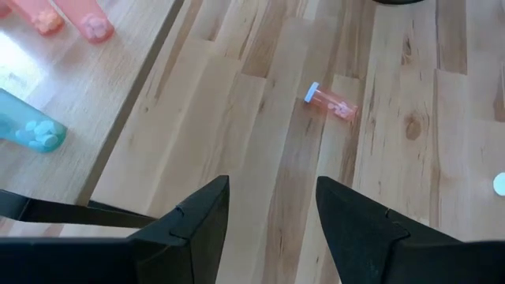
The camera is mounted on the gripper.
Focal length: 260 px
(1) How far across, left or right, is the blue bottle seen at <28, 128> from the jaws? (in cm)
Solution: 14.8 centimeters to the left.
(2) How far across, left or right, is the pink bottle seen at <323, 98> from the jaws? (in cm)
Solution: 8.0 centimeters to the right.
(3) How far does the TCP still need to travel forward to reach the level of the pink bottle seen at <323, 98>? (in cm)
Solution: Around 23.7 centimeters.
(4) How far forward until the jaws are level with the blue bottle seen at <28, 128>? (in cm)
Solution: Around 5.2 centimeters.
